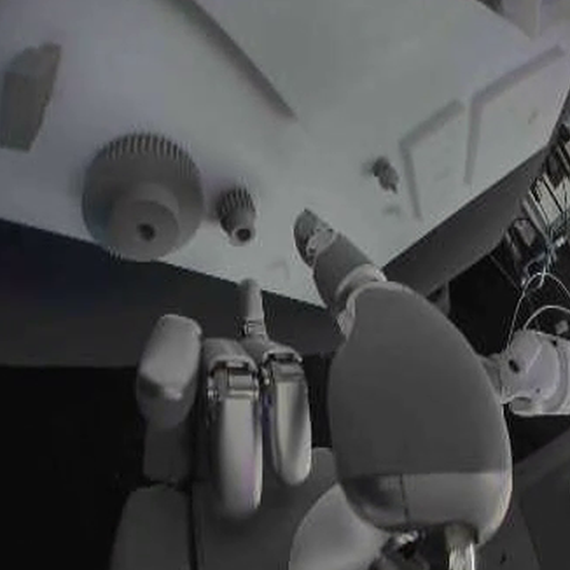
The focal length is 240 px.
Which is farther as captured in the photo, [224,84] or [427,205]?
[427,205]

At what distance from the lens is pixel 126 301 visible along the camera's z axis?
166 mm

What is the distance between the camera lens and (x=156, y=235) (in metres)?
0.103

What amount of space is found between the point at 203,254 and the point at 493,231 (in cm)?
57.8

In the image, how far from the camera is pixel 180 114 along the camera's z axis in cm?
8.8

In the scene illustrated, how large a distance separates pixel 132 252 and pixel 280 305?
19.6 cm

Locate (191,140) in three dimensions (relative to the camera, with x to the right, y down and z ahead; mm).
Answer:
(-44, -54, 99)

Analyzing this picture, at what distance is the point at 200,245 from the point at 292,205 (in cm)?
6.6

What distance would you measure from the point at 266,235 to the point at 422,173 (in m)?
0.130

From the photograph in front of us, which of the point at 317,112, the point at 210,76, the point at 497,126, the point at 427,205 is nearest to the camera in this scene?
the point at 210,76

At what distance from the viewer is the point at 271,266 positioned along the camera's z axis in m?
0.206

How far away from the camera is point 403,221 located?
0.227 metres

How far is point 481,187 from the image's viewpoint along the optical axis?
22.0cm

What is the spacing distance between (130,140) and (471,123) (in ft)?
0.713

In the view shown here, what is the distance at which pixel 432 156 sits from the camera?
14.8 cm

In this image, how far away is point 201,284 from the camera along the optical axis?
0.189 metres

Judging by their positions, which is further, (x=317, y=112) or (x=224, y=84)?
(x=317, y=112)

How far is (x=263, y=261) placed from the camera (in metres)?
0.196

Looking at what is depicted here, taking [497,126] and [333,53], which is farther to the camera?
[497,126]

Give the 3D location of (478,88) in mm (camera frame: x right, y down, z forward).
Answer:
(130, -117, 109)

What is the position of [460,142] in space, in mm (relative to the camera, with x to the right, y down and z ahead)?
(136, -96, 143)

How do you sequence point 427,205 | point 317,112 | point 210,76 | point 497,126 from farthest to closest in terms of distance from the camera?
1. point 427,205
2. point 497,126
3. point 317,112
4. point 210,76
